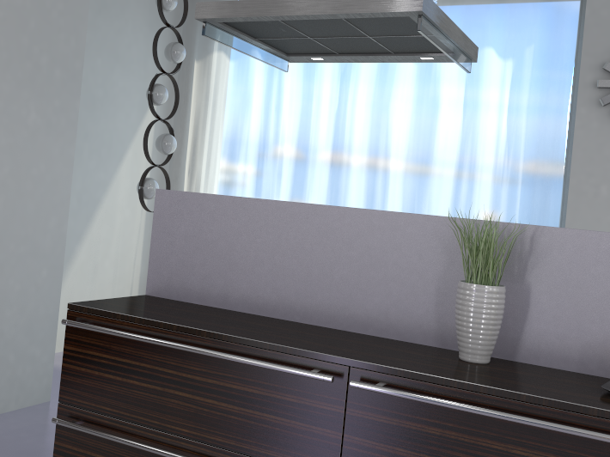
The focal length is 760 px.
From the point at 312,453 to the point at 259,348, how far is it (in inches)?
13.8

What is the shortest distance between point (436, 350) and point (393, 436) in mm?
460

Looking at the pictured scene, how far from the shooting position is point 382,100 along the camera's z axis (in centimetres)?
586

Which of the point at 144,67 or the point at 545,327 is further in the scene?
the point at 144,67

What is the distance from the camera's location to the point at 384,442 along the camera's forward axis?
223 centimetres

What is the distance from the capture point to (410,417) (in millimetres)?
2202

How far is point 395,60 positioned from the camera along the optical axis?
12.1 ft

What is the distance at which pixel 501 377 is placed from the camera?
7.39 feet

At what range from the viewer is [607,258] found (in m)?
2.43

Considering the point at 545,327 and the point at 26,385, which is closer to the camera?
the point at 545,327

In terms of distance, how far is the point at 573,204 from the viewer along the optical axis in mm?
5209

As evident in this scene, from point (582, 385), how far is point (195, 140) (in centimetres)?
475

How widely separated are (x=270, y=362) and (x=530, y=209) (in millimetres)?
3464

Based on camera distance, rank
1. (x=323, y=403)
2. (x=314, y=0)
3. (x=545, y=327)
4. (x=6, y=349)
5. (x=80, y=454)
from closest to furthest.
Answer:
1. (x=323, y=403)
2. (x=545, y=327)
3. (x=80, y=454)
4. (x=314, y=0)
5. (x=6, y=349)

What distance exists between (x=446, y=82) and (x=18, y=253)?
328cm

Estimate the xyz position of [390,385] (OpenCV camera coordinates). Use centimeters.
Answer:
(24, 45, 223)

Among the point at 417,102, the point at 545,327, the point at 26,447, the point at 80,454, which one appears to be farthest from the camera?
the point at 417,102

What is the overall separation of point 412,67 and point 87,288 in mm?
3028

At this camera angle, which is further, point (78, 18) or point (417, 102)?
point (417, 102)

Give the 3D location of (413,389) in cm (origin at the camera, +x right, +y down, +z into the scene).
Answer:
(30, 45, 220)

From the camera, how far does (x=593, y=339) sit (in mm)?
2451

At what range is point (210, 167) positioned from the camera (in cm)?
651

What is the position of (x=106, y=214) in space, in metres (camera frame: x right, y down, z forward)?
(-1.60, -0.11, 6.03)
